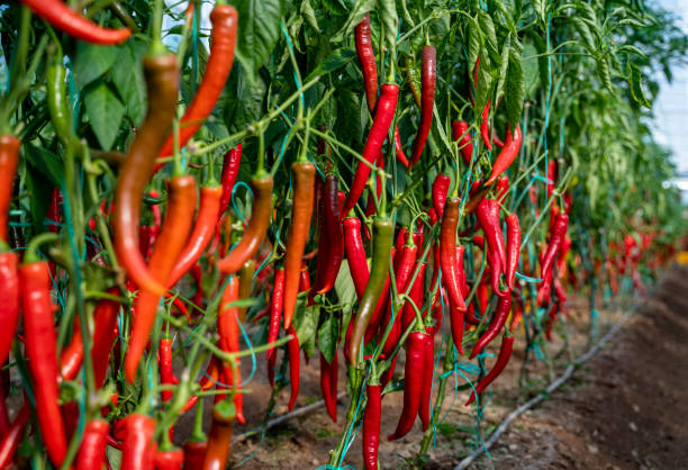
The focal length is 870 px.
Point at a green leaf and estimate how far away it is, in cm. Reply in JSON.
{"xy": [130, 84], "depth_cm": 70.6}
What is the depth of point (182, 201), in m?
0.649
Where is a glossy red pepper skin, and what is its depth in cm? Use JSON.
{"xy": [161, 265], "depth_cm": 65.1}
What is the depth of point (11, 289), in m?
0.636
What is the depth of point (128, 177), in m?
0.619
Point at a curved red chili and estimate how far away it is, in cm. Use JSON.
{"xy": [425, 101], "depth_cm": 88.2}
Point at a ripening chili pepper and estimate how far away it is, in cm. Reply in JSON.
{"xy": [144, 166], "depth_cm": 62.3}
